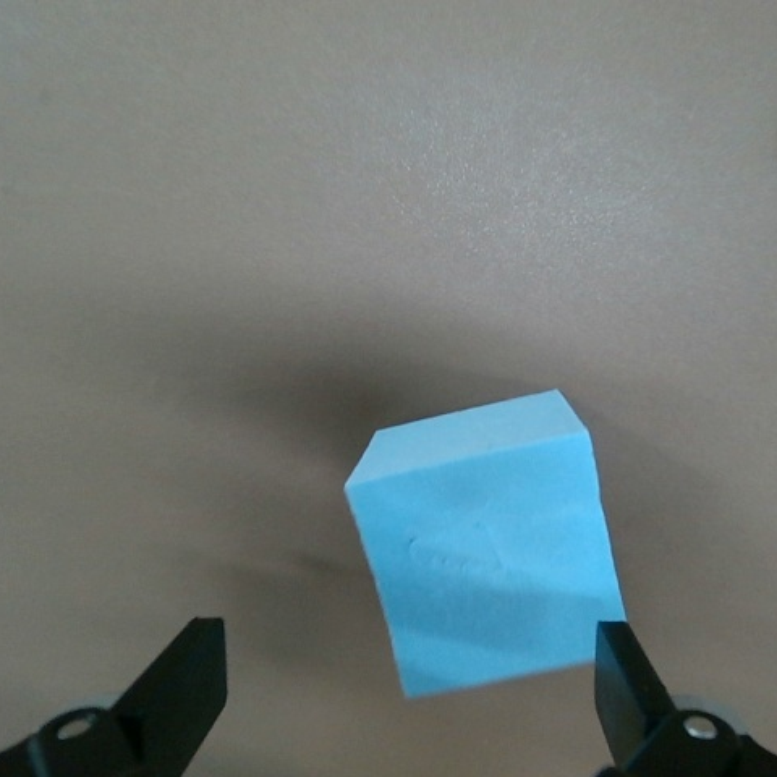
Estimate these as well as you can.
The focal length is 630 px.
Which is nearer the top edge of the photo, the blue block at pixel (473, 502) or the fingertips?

the blue block at pixel (473, 502)

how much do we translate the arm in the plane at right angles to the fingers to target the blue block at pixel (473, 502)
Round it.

2 cm right, 4 cm up

